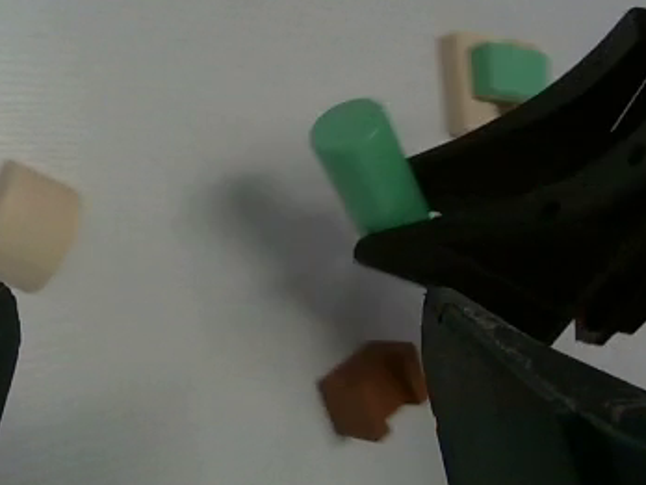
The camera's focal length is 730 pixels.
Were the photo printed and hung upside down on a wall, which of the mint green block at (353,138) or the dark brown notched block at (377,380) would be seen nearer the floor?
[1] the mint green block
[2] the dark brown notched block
[1] the mint green block
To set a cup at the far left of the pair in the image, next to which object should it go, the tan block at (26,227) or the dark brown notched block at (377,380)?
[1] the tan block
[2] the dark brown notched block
[1] the tan block
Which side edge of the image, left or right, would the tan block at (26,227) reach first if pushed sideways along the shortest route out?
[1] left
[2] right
[1] left
